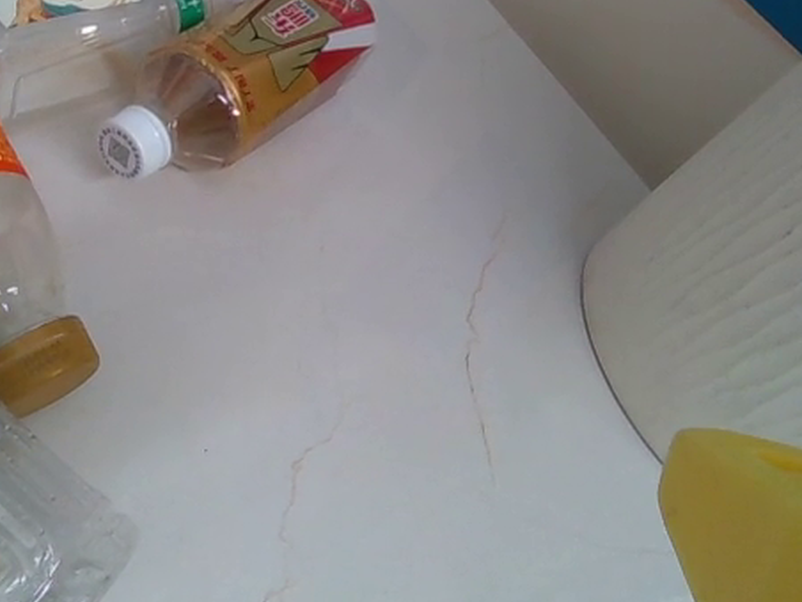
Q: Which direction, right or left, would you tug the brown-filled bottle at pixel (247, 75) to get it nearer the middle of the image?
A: right
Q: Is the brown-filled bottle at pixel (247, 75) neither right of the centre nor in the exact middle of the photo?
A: yes
